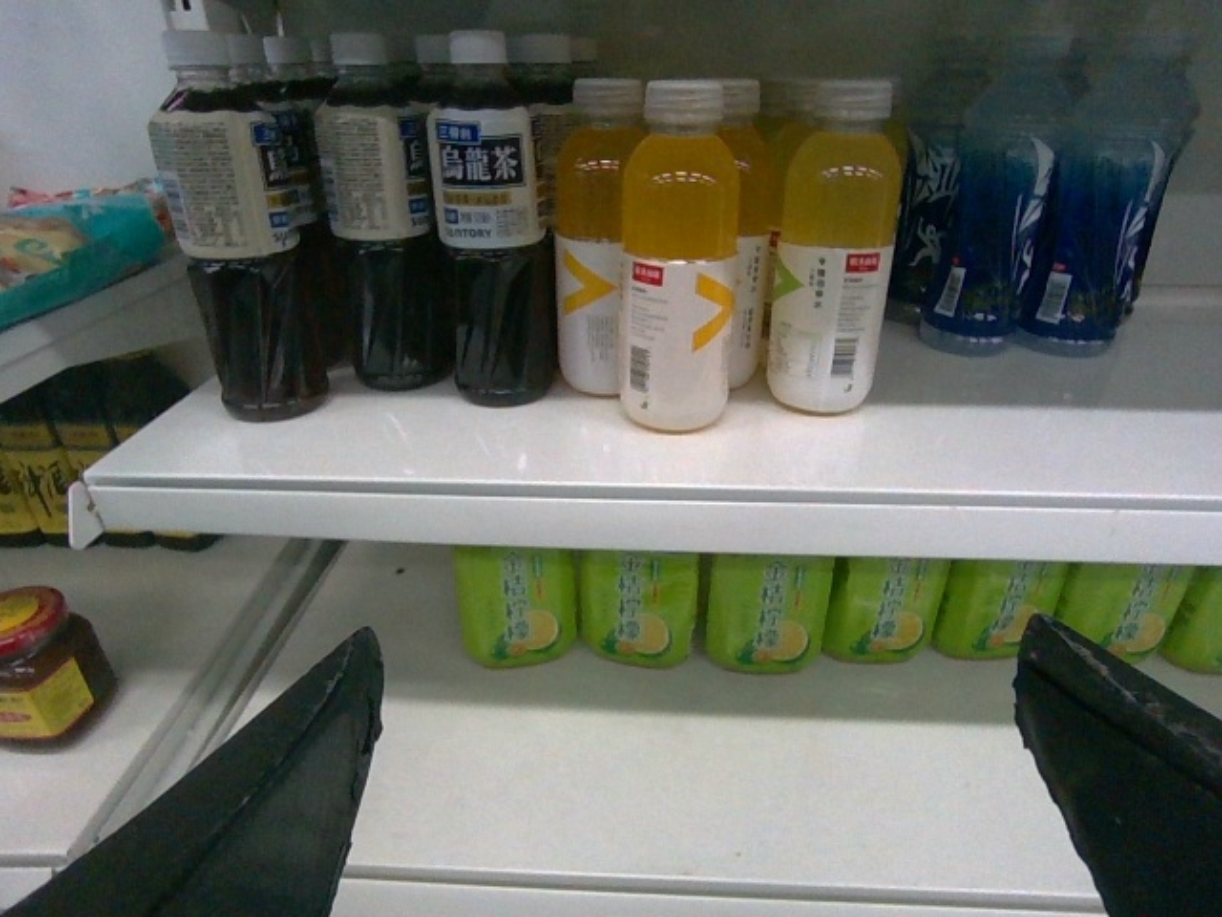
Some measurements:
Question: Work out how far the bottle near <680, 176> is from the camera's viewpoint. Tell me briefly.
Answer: The estimated depth of the bottle near <680, 176> from the camera is 38.1 cm.

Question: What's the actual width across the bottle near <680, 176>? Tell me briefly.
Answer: The real width of the bottle near <680, 176> is roughly 5.8 cm.

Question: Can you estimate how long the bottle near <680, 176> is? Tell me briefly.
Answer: The length of the bottle near <680, 176> is about 18.0 cm.

